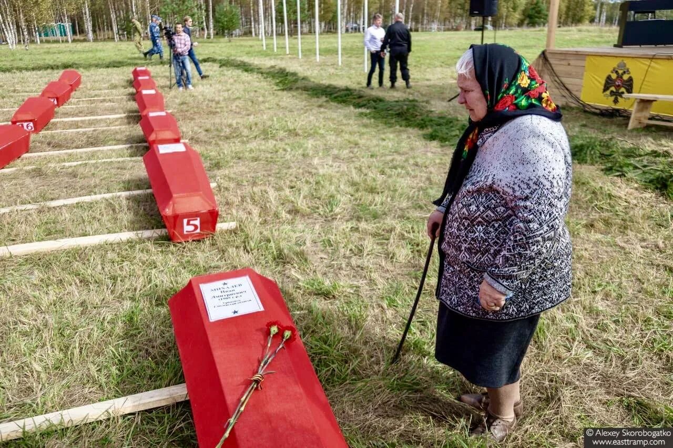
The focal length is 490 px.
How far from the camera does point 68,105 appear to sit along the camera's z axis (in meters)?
9.92

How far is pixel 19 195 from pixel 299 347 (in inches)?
169

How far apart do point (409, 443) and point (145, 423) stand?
3.97 ft

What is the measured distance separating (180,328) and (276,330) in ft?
1.86

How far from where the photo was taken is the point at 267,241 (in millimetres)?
4109

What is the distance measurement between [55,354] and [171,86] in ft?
36.6

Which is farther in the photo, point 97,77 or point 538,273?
point 97,77

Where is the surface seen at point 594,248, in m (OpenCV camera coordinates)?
(2.11, 0.20, 4.05)

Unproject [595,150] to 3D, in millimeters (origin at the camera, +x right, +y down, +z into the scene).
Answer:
(3282, -933, 6254)

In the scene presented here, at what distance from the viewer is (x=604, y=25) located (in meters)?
62.2

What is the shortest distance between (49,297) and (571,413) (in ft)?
10.2

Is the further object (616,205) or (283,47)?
(283,47)

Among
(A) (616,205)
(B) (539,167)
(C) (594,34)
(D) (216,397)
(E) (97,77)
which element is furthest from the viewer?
(C) (594,34)

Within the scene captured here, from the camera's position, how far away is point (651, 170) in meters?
5.48

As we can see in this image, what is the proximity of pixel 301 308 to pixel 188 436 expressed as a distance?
3.73 ft

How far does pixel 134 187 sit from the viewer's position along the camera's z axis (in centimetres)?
529

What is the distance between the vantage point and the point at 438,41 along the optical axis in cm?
3394

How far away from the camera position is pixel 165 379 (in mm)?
2518

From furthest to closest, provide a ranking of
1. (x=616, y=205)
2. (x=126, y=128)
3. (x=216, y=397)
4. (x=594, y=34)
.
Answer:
(x=594, y=34) > (x=126, y=128) > (x=616, y=205) > (x=216, y=397)

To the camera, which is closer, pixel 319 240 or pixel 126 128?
pixel 319 240

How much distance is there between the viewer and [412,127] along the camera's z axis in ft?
27.4

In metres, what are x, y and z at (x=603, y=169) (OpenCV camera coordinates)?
(3.13, -0.64, 5.79)

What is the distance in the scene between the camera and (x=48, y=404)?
236 cm
